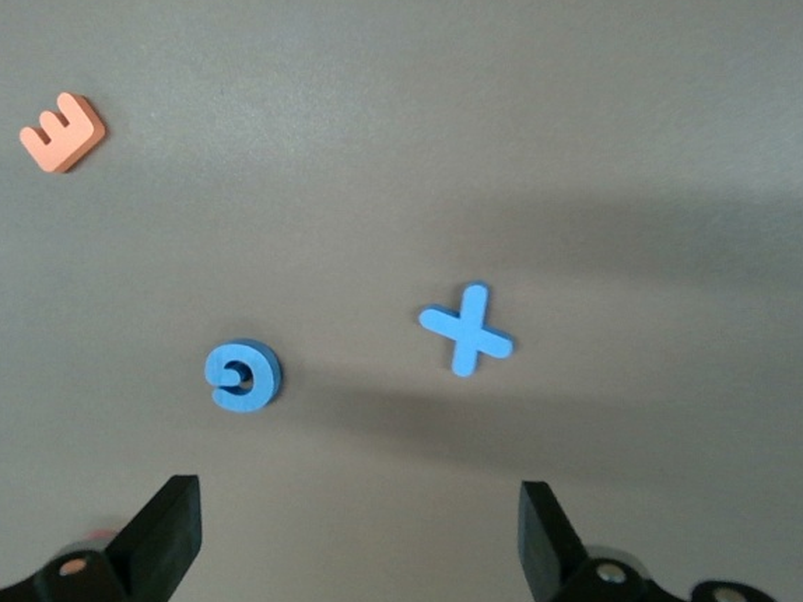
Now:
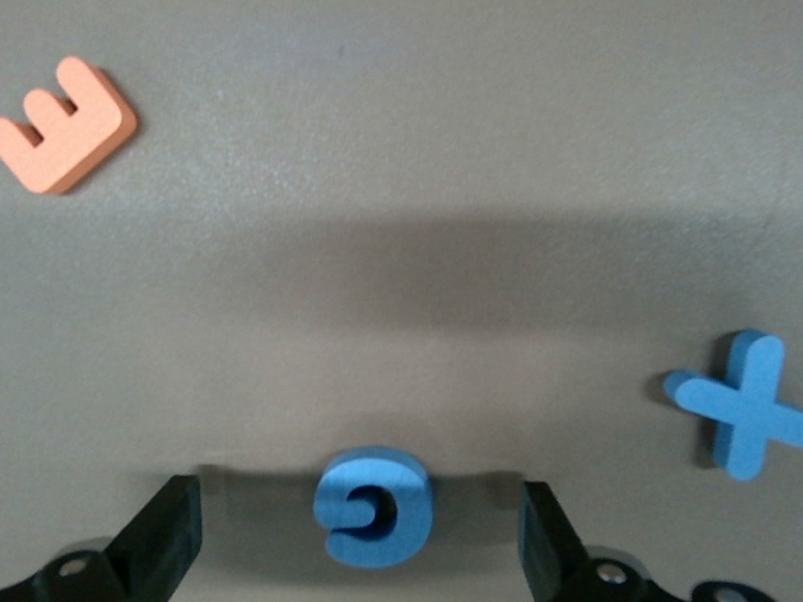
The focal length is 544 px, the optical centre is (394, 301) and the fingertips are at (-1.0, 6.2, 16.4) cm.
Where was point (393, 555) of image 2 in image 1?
[252, 404]
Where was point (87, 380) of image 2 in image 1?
[80, 286]
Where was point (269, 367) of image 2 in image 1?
[183, 285]
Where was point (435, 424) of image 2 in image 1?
[281, 328]
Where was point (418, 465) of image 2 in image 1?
[270, 353]
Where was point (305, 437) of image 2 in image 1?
[204, 331]
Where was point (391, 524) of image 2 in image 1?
[249, 385]
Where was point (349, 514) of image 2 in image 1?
[225, 377]
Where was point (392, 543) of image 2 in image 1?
[250, 397]
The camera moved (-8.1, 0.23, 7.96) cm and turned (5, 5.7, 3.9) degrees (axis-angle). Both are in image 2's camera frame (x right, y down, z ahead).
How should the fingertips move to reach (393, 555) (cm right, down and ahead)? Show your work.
Match in image 1: (252, 404)
Lens distortion: small
Corrected for the turn = (252, 404) rotated by (-5, -5.7, -3.9) degrees = (198, 470)
Disparity in x = 198 - 393 = -195 px
Pixels from centre = 198 - 394 = -196 px
Depth = (focal length * move right - pixels from centre * move ahead) / disparity = (544 * (-8.1) - (-196) * 7.96) / (-195) = (-4406.4 - (-1560.16)) / (-195) = -2846.24 / (-195) = 14.6 cm
Right of the camera = (x - centre x) * depth / focal length = (393 - 394) * 14.6 / 544 = 0.0 cm
Down from the camera = (y - centre y) * depth / focal length = (555 - 301) * 14.6 / 544 = 6.8 cm
Offset = (right, down, depth) - fingertips = (0.0, 6.8, 14.6) - (-1.0, 6.2, 16.4) = (1.0, 0.6, -1.8) cm
Between the fingers? yes
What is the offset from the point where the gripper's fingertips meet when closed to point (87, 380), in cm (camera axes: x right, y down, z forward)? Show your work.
Match in image 1: (80, 286)
Lens distortion: small
Corrected for the turn = (80, 286) rotated by (-5, -5.7, -3.9) degrees = (3, 359)
Disparity in x = 3 - 87 = -84 px
Pixels from centre = 3 - 394 = -391 px
Depth = (focal length * move right - pixels from centre * move ahead) / disparity = (544 * (-8.1) - (-391) * 7.96) / (-84) = (-4406.4 - (-3112.36)) / (-84) = -1294.04 / (-84) = 15.4 cm
Right of the camera = (x - centre x) * depth / focal length = (87 - 394) * 15.4 / 544 = -8.7 cm
Down from the camera = (y - centre y) * depth / focal length = (380 - 301) * 15.4 / 544 = 2.2 cm
Offset = (right, down, depth) - fingertips = (-8.7, 2.2, 15.4) - (-1.0, 6.2, 16.4) = (-7.7, -4.0, -1.0) cm
Between the fingers? no
